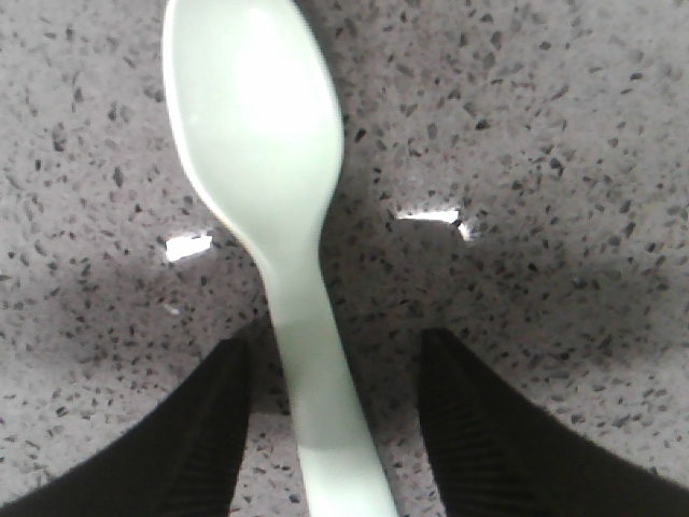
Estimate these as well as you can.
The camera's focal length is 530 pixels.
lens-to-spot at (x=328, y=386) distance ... 119 millimetres
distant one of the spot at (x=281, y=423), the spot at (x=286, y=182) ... the spot at (x=281, y=423)
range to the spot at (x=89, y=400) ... 128 millimetres
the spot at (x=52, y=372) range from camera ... 127 millimetres
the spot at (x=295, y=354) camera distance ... 119 millimetres
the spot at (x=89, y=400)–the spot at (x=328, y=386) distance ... 58 millimetres
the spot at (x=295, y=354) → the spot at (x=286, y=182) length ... 40 millimetres
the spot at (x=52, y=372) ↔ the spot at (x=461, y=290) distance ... 97 millimetres
